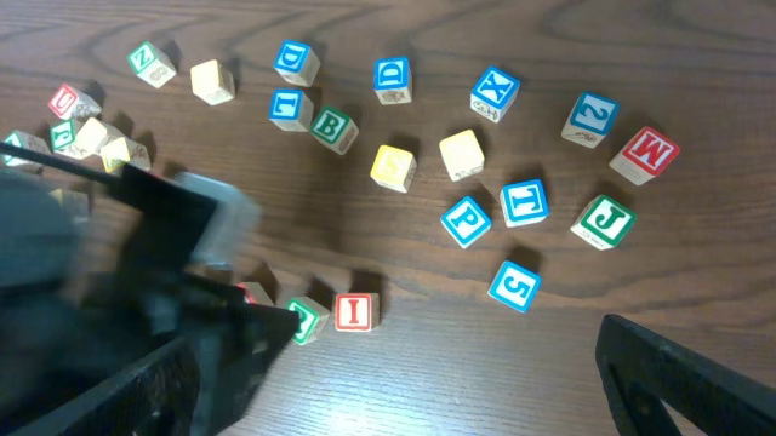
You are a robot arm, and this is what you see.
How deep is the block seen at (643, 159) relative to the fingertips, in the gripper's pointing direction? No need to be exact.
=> 0.22 metres
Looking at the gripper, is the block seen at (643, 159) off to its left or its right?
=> right
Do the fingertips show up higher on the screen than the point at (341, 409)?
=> yes
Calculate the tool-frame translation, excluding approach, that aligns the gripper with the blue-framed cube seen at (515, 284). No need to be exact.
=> 0.10 metres to the right; 0.10 metres down
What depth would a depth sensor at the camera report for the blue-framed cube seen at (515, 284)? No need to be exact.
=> 0.30 metres
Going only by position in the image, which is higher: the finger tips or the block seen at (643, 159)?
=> the block seen at (643, 159)
